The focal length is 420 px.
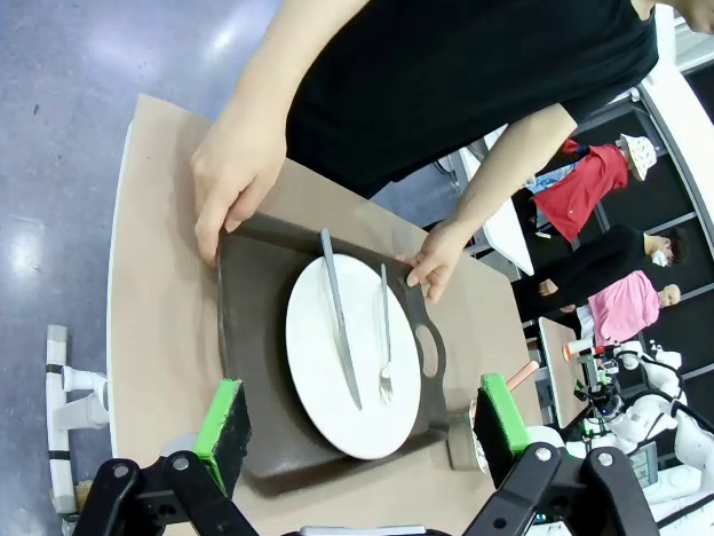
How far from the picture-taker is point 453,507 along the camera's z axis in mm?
584

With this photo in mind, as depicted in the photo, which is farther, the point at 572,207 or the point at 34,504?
the point at 572,207

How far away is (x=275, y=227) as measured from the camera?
46.7cm

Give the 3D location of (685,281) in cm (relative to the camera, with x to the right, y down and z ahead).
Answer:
(369.1, 13.4, 361.9)

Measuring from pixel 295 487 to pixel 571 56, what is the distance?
1.977 feet

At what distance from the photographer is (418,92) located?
509 mm

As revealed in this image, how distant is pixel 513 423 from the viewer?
4.43 inches

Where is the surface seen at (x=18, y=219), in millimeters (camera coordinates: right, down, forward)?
(-992, -147, 925)

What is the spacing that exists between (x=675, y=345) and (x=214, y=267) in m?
4.884

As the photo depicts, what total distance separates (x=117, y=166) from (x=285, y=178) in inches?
41.58

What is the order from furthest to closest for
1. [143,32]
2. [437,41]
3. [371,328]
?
1. [143,32]
2. [371,328]
3. [437,41]

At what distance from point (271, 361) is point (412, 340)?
0.840 ft

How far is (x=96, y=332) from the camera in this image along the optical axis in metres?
1.039

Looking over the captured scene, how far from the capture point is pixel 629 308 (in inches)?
101.35

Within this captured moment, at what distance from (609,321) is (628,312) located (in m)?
0.170

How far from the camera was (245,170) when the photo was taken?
13.98 inches

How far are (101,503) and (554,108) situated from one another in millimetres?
656

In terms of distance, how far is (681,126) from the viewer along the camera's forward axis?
3886 millimetres

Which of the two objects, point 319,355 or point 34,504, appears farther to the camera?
point 34,504

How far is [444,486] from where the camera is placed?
0.583m

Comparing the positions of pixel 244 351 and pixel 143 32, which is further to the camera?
pixel 143 32

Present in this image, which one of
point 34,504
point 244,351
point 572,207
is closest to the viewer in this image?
point 244,351

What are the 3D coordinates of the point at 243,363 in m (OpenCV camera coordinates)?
(-0.109, 0.091, 0.380)
